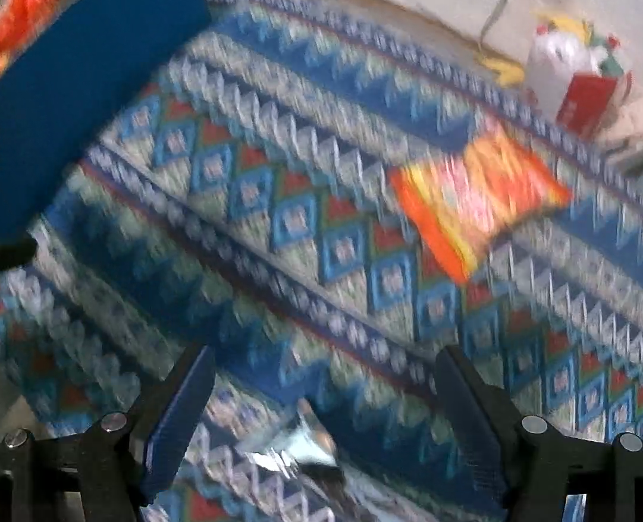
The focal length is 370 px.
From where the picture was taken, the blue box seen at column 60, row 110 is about 19.3 cm away.
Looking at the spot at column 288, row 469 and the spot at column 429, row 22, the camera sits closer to the spot at column 288, row 469.
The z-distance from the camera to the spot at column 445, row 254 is 23.6 cm.
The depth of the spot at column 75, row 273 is 22.2 cm.
